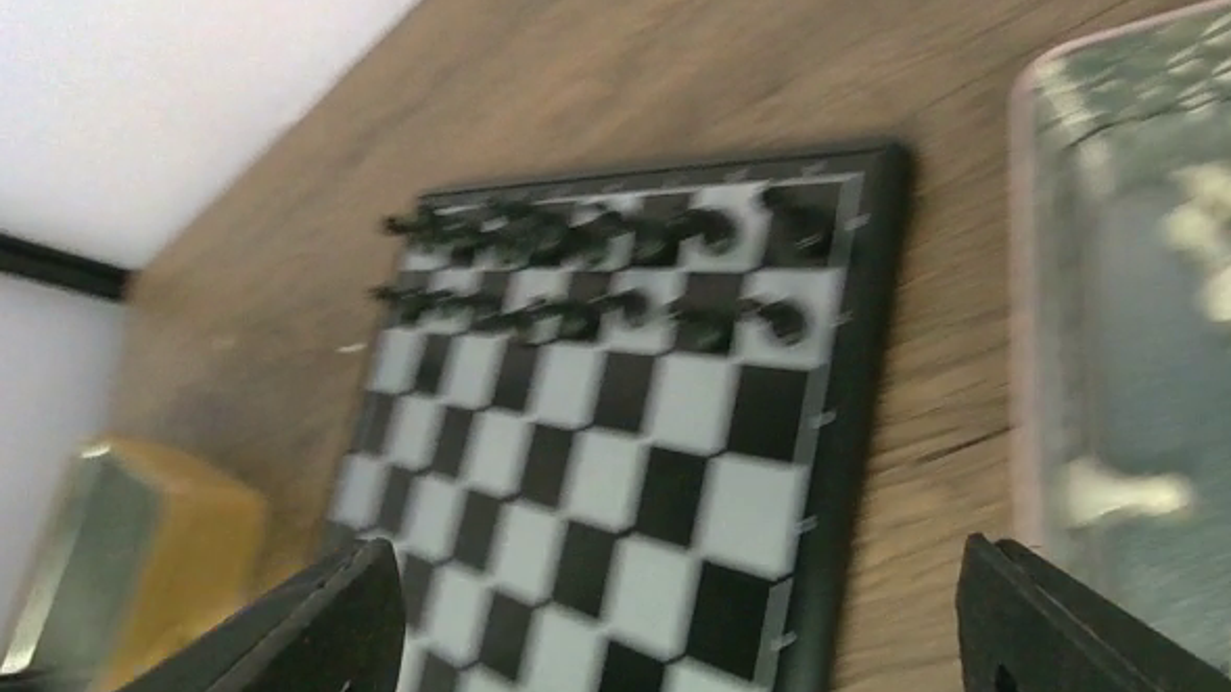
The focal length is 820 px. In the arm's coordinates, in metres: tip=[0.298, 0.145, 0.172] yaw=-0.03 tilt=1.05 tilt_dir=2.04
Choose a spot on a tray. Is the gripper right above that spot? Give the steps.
Tray: at (1177, 406)
Where the gripper would land: (1074, 634)
Gap right in the image: about 0.034 m
Gap up in the image: about 0.052 m
Image right, in the arm's axes = (cos(yaw), sin(yaw)) = (cos(-0.03), sin(-0.03)) = (1.000, -0.030)
Image up, in the arm's axes = (-sin(yaw), cos(yaw)) = (0.030, 1.000)
Move = gap right * image right + gap up * image up = 0.034 * (1.000, -0.030) + 0.052 * (0.030, 1.000) = (0.036, 0.051) m
Goal = tip + move = (0.298, 0.145) + (0.036, 0.051) = (0.334, 0.196) m
Distance to move = sqrt(0.036^2 + 0.051^2) = 0.062 m
Lined up (within 0.02 m)? 0.062 >= 0.02, so no
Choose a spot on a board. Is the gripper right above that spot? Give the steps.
Board: at (611, 486)
Where the gripper would land: (1074, 634)
Gap right in the image: about -0.143 m
Gap up in the image: about 0.052 m
Image right, in the arm's axes = (cos(yaw), sin(yaw)) = (cos(-0.03), sin(-0.03)) = (1.000, -0.030)
Image up, in the arm's axes = (-sin(yaw), cos(yaw)) = (0.030, 1.000)
Move = gap right * image right + gap up * image up = -0.143 * (1.000, -0.030) + 0.052 * (0.030, 1.000) = (-0.141, 0.056) m
Goal = tip + move = (0.298, 0.145) + (-0.141, 0.056) = (0.157, 0.201) m
Distance to move = sqrt((-0.141)^2 + 0.056^2) = 0.152 m
Lined up (within 0.02 m)? 0.152 >= 0.02, so no
